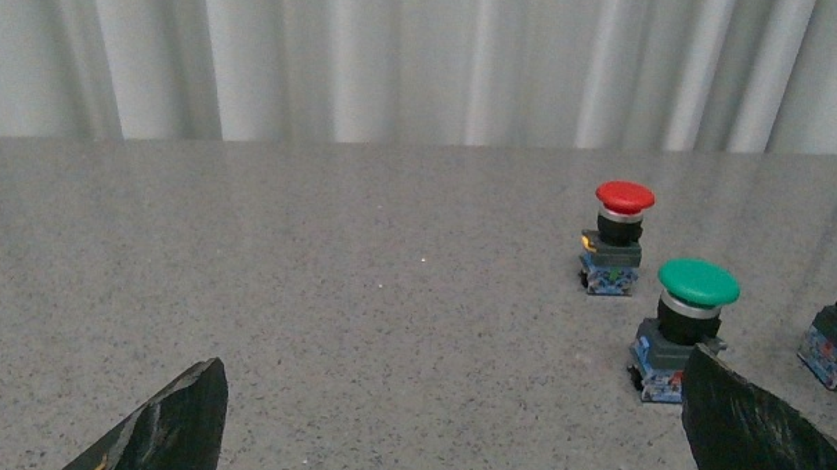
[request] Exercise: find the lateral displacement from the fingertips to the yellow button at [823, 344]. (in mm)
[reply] 247 mm right
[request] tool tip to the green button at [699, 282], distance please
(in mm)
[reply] 232 mm
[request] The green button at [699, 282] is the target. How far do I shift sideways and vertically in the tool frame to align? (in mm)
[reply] 147 mm right, 86 mm down
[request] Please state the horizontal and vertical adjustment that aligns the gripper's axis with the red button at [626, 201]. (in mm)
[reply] 141 mm right, 82 mm down
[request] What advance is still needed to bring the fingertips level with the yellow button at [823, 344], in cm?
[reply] 17.6 cm
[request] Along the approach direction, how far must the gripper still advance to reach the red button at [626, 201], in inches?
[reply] 9.8 in
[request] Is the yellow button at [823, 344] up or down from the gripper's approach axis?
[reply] down
